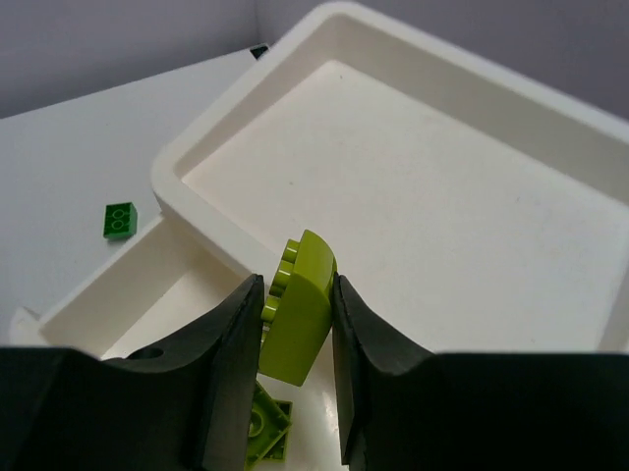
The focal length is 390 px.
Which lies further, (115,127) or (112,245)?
(115,127)

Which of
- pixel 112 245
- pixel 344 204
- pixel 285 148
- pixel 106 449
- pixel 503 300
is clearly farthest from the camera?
pixel 112 245

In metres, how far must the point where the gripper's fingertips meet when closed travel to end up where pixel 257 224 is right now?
0.08

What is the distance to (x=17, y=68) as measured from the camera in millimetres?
580

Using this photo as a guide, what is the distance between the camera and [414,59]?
26.7cm

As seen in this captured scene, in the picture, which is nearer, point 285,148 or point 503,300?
point 503,300

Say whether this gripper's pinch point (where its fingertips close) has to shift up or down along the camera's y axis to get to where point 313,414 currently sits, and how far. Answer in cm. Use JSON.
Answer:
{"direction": "down", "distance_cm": 9.2}

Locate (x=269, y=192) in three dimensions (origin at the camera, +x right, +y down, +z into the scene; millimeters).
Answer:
(-27, -29, 234)

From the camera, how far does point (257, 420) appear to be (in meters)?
0.21

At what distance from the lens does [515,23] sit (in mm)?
295

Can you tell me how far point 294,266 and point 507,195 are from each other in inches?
6.94

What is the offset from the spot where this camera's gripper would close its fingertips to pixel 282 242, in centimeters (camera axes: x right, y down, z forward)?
(-1.2, -1.6, 6.7)

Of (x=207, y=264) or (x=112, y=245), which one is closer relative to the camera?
(x=207, y=264)

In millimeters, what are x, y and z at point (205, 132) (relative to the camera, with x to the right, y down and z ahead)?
(-67, -67, 237)

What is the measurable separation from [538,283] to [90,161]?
1.896 feet

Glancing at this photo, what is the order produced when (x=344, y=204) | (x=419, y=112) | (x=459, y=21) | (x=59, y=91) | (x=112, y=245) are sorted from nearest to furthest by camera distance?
1. (x=344, y=204)
2. (x=419, y=112)
3. (x=459, y=21)
4. (x=112, y=245)
5. (x=59, y=91)

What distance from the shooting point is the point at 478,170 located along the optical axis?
25.1 cm

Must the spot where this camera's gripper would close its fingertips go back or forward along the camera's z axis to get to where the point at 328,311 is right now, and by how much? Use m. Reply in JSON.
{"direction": "back", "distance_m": 0.022}

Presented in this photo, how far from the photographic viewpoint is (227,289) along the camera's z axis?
0.28 meters

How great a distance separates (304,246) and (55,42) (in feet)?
2.18

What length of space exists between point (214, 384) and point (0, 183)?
0.62 metres

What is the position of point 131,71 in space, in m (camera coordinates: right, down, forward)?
(-0.321, -0.298, 0.666)

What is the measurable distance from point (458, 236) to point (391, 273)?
48 mm

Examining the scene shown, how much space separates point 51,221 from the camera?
19.49 inches

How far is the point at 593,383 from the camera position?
0.03m

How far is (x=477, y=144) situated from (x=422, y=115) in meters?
0.04

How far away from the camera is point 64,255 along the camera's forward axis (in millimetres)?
471
